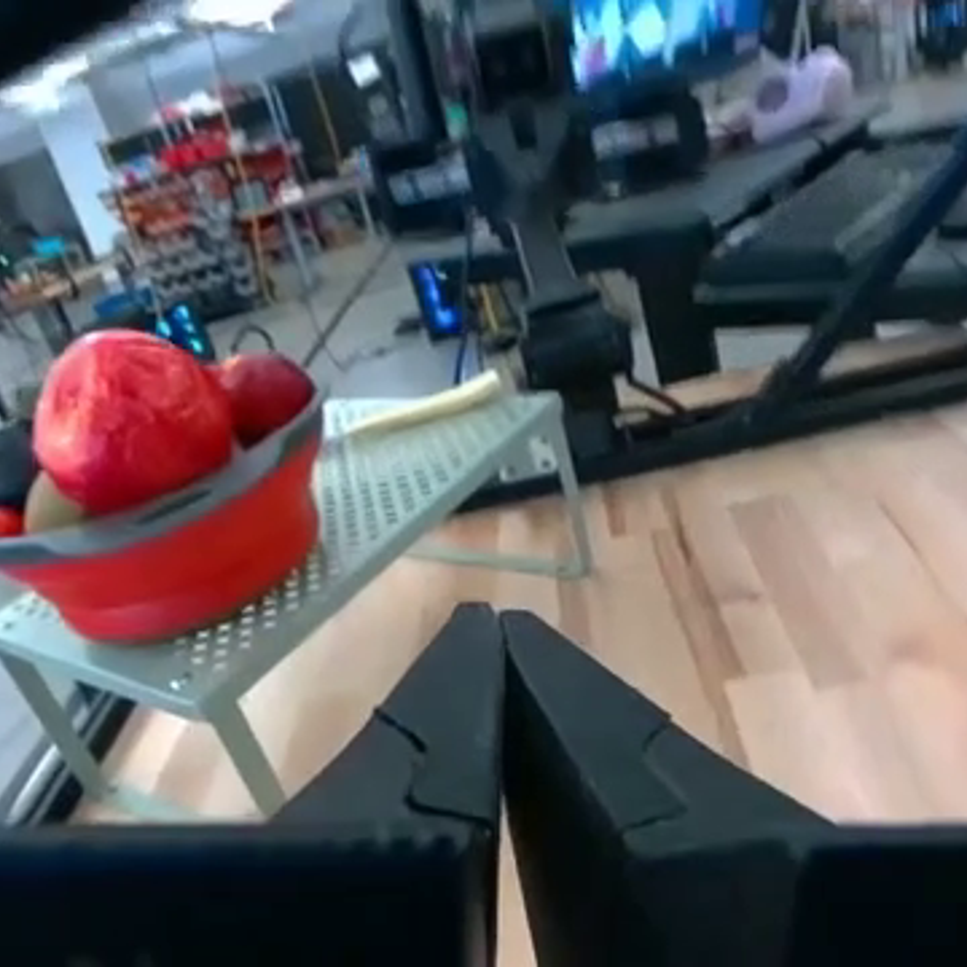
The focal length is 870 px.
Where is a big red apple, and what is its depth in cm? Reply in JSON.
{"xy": [132, 417], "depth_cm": 34.7}
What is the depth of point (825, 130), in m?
1.134
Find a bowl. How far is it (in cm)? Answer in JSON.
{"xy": [154, 525], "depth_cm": 35.5}
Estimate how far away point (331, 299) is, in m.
5.530
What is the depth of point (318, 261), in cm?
540.6
